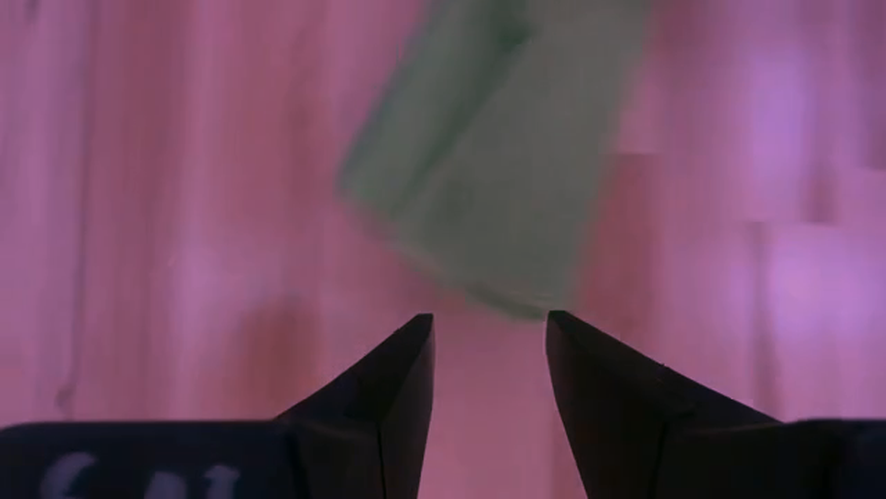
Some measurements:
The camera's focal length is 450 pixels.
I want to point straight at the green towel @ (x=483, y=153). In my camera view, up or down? Up
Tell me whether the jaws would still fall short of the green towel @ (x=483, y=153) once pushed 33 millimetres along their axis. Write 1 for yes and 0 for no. 1
